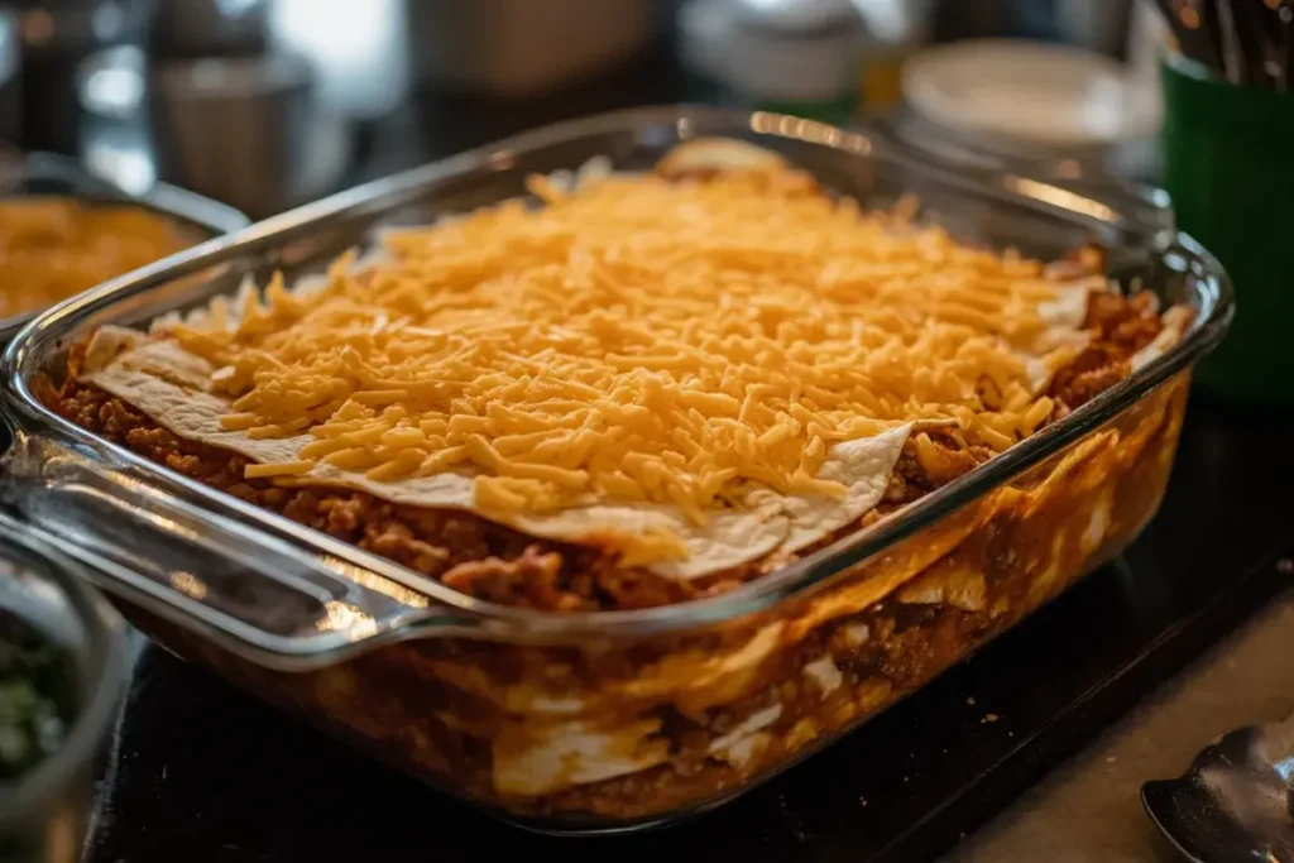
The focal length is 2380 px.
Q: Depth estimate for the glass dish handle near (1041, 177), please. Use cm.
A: 90.7
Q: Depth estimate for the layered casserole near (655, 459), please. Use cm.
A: 64.0
